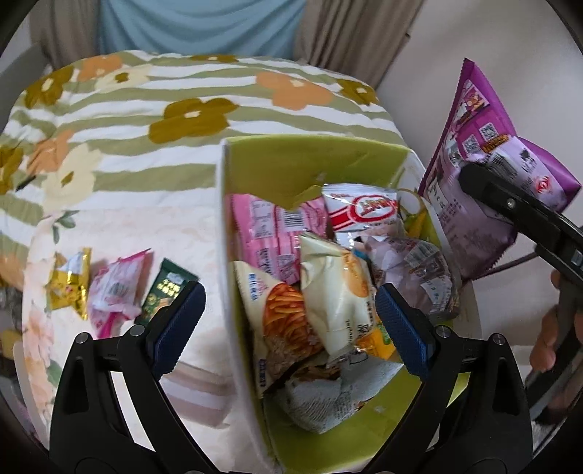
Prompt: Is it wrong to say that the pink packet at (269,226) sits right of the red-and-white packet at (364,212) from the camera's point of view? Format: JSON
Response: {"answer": "yes"}

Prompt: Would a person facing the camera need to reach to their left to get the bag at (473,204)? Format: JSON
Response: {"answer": "yes"}

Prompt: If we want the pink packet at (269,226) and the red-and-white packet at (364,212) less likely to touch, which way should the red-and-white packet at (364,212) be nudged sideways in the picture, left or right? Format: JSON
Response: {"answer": "right"}

